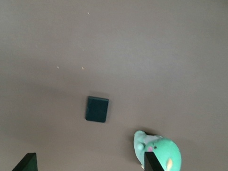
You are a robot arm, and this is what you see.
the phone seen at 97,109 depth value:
63 cm
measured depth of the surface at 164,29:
62 cm
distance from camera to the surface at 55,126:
63 cm
